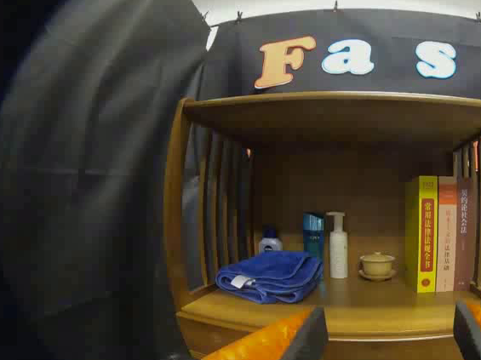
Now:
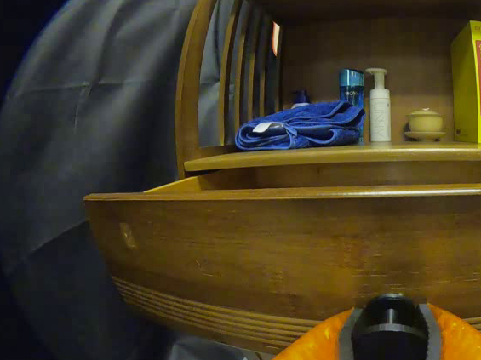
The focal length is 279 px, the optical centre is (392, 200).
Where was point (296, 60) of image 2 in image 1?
[265, 190]
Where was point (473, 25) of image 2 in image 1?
[422, 181]
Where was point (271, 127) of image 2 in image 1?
[246, 283]
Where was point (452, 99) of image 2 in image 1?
[402, 238]
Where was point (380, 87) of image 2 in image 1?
[338, 230]
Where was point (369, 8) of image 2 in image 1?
[332, 144]
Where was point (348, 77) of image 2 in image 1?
[310, 221]
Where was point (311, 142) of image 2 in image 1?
[278, 300]
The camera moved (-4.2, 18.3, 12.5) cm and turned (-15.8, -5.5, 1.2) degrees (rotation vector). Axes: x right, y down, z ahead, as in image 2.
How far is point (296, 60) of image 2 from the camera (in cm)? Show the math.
Same point in image 1: (265, 190)
Lens distortion: too large to triangulate
Depth: about 60.3 cm
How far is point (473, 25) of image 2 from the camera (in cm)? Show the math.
Same point in image 1: (422, 181)
Lens distortion: too large to triangulate
Depth: about 42.3 cm
